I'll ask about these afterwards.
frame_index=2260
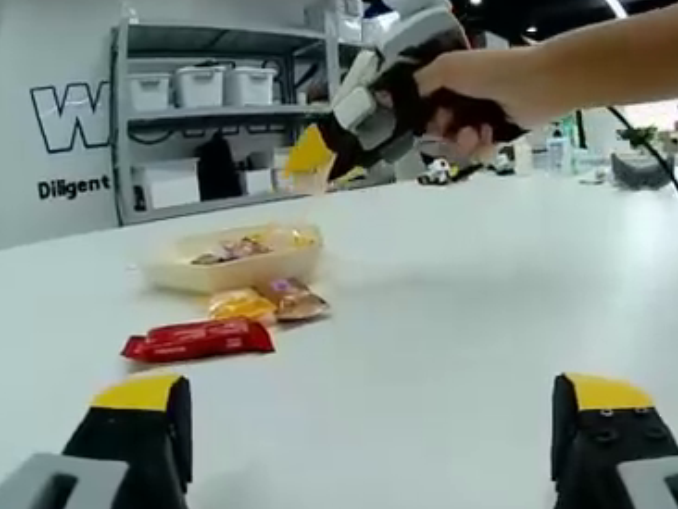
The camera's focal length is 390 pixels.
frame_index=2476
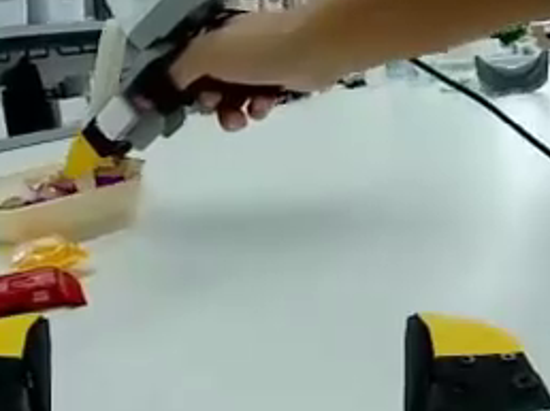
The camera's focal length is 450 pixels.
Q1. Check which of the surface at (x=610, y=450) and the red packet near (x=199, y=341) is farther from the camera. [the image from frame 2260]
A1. The red packet near (x=199, y=341)

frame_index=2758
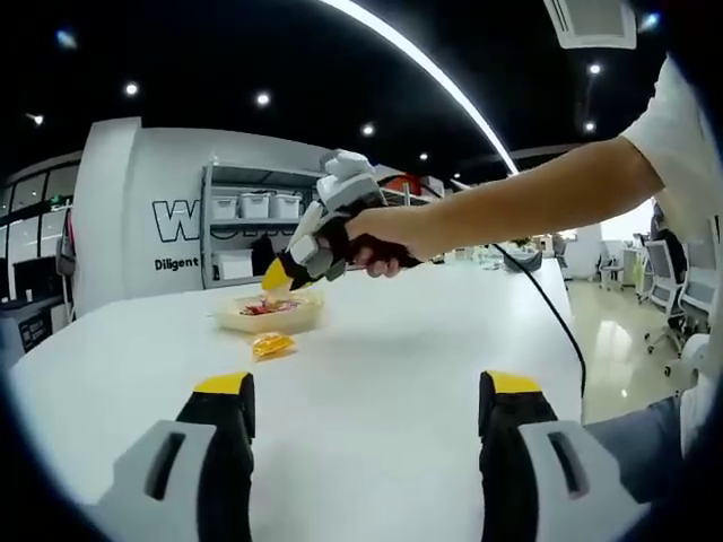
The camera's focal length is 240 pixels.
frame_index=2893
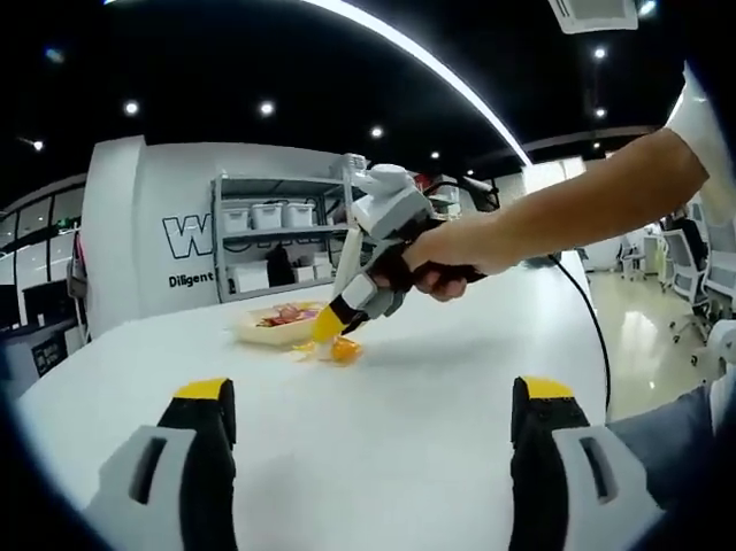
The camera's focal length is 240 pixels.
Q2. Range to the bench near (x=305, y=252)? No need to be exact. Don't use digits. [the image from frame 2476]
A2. Twenty-seven centimetres

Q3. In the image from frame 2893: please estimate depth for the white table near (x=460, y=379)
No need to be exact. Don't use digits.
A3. Eighteen centimetres

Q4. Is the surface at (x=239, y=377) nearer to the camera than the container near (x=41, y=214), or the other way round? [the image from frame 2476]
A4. The surface at (x=239, y=377)

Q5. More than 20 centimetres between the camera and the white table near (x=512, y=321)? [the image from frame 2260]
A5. Yes

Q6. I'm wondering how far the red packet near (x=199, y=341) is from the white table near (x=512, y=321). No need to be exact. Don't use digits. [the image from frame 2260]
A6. Twenty centimetres

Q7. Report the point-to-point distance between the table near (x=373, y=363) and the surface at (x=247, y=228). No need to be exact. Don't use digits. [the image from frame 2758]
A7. Two hundred sixty-six centimetres

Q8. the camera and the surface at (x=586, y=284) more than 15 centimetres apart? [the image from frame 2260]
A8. Yes

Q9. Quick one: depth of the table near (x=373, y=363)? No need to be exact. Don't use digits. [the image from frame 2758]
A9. Twenty-three centimetres

